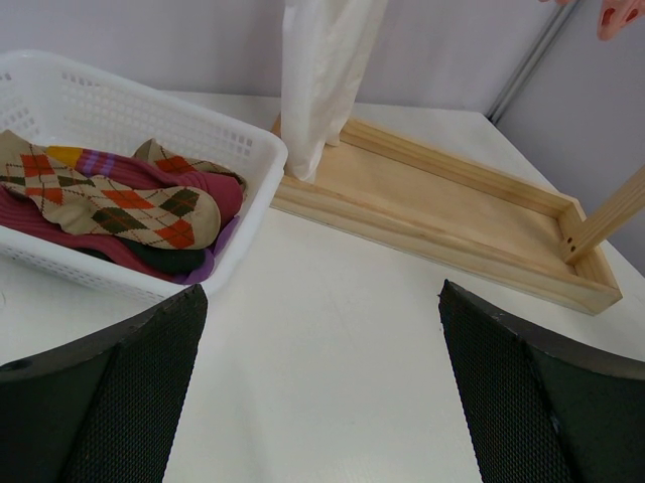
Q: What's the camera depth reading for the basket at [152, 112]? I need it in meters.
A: 0.489 m
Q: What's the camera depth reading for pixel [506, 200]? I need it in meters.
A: 0.744 m
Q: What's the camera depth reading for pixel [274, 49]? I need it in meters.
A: 0.708 m
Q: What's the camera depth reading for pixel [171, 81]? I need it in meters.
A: 0.685 m
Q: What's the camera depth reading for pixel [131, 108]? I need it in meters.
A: 0.489 m
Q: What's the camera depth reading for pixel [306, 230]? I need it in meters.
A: 0.548 m
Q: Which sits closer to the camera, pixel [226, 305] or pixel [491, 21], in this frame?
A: pixel [226, 305]
